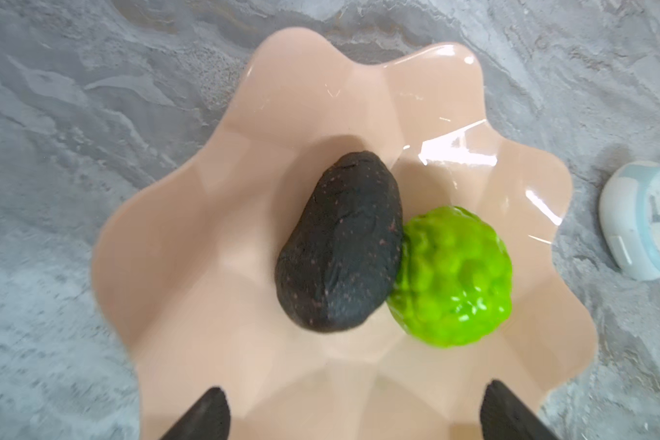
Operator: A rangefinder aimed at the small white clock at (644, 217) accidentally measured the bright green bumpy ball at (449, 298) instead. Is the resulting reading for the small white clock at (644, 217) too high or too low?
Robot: too low
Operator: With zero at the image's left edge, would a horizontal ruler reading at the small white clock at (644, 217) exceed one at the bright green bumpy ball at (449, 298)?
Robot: yes
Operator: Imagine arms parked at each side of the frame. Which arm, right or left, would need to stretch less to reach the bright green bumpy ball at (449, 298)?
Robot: right
